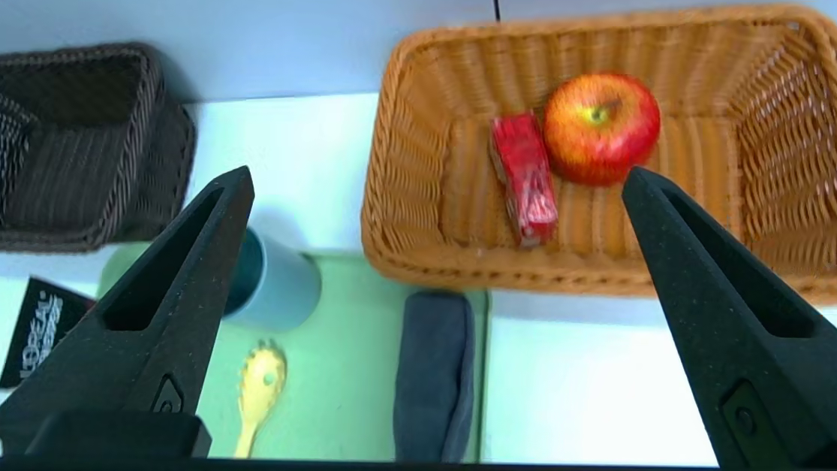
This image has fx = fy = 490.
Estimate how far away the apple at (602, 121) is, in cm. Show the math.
Physical size ≈ 7.7 cm
Edges: (602, 73), (602, 185)
Apparent size = 185 − 73 = 112 px
Distance from the camera = focal length × physical size / apparent size = 490 × 7.7 / 112 = 33.7 cm
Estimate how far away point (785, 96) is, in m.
0.324
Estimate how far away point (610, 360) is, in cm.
35.2
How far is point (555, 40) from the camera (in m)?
0.355
